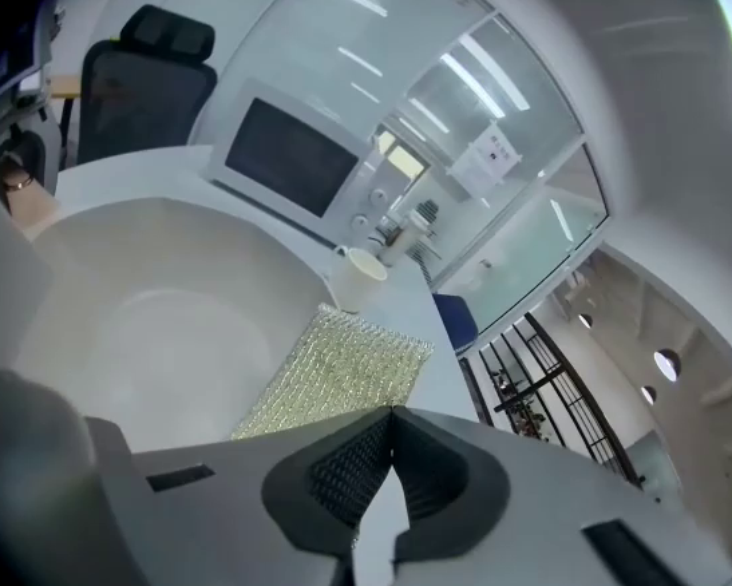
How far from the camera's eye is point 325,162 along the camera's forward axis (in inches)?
16.05

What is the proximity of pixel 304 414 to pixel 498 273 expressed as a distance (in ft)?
6.973

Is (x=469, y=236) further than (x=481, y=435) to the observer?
Yes

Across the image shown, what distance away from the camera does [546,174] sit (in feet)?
3.615

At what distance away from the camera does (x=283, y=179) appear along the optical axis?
0.427 metres

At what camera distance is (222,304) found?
0.228 metres

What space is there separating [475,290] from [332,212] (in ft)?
6.100

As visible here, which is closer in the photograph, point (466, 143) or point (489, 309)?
point (466, 143)

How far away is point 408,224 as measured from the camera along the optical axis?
0.593m

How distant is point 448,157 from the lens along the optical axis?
116.9 centimetres

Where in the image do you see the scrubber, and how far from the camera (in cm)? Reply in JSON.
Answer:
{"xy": [343, 371], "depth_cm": 11.8}

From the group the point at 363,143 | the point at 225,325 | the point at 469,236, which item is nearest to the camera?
the point at 225,325

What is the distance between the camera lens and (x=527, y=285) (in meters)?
1.735

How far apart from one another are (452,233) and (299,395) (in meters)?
1.653

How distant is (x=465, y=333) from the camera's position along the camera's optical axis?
2.030 feet

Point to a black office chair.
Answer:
[147, 64]

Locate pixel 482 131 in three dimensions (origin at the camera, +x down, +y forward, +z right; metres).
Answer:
(-1.120, 1.038, 0.748)

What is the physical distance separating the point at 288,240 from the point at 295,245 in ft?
0.068

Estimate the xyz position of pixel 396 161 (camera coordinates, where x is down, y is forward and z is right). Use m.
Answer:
(-0.883, 1.215, 0.184)
